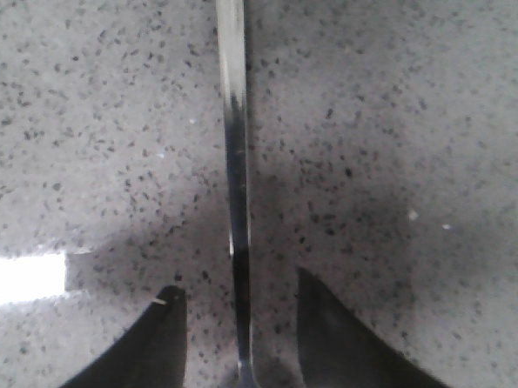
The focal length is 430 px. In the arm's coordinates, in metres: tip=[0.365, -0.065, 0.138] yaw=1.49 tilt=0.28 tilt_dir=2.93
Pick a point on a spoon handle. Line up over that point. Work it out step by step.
Spoon handle: at (226, 21)
Spot straight below the gripper: (243, 285)
Offset right in the picture ≈ -0.003 m
Offset up in the picture ≈ 0.087 m
Picture right, in the arm's axes = (cos(yaw), sin(yaw)) = (cos(1.49), sin(1.49)) = (0.081, 0.997)
Picture up, in the arm's axes = (-sin(yaw), cos(yaw)) = (-0.997, 0.081)
Move = offset right * picture right + offset up * picture up = -0.003 * (0.081, 0.997) + 0.087 * (-0.997, 0.081) = (-0.087, 0.004) m
Goal = tip + move = (0.365, -0.065) + (-0.087, 0.004) = (0.278, -0.061) m
Distance to move = sqrt((-0.087)^2 + 0.004^2) = 0.087 m
Lined up already (within 0.02 m)? 0.087 >= 0.02, so no
